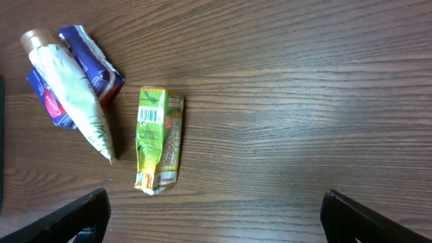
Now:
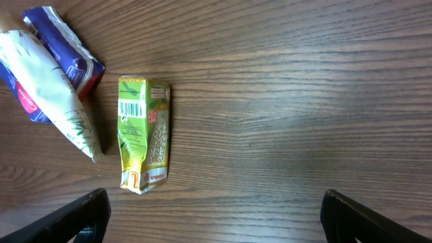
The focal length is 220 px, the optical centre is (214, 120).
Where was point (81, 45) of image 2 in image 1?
[105, 59]
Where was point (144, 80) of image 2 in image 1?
[163, 90]
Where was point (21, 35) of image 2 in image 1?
[57, 48]
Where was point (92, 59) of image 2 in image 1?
[115, 71]
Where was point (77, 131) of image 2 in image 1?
[98, 134]
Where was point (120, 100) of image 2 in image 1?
[140, 107]
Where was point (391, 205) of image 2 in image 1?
[383, 209]
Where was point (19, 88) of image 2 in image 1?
[47, 94]
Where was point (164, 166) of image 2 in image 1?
[174, 170]
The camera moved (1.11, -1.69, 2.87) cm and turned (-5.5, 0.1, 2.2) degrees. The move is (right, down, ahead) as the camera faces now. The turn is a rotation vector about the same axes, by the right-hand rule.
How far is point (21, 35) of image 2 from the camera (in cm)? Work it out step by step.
Match in image 1: (57, 48)
Lens distortion: small
Without the rotation = (57, 48) rotated by (5.5, -0.1, -2.2) degrees = (48, 30)
Parallax in x = 48 − 21 = 27 px
Pixels from centre = 48 − 214 = -166 px
Depth = (focal length × move right − pixels from centre × move ahead) ÷ parallax = (220 × 1.11 − (-166) × 2.87) ÷ 27 = (244.2 − (-476.42)) ÷ 27 = 720.62 ÷ 27 = 26.7 cm
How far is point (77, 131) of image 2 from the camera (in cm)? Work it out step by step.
Match in image 1: (98, 134)
Lens distortion: small
Without the rotation = (98, 134) rotated by (5.5, -0.1, -2.2) degrees = (98, 117)
Parallax in x = 98 − 77 = 21 px
Pixels from centre = 98 − 214 = -116 px
Depth = (focal length × move right − pixels from centre × move ahead) ÷ parallax = (220 × 1.11 − (-116) × 2.87) ÷ 21 = (244.2 − (-332.92)) ÷ 21 = 577.12 ÷ 21 = 27.5 cm
